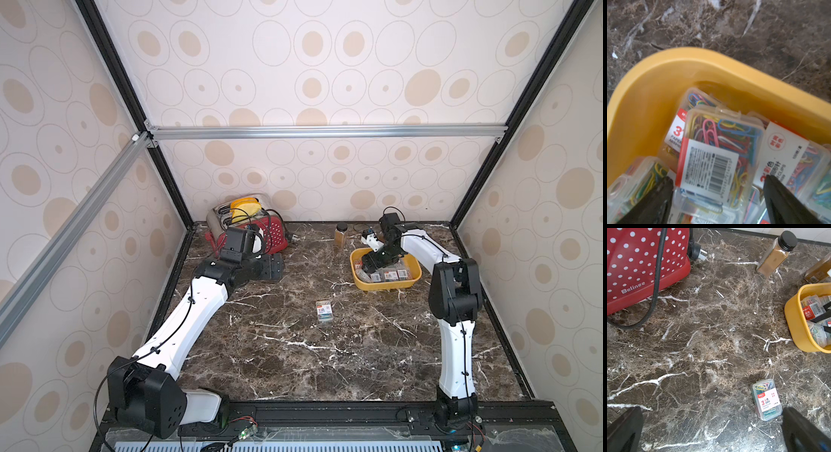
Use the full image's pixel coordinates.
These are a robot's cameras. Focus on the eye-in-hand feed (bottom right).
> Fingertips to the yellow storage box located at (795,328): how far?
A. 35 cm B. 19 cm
A. 35 cm
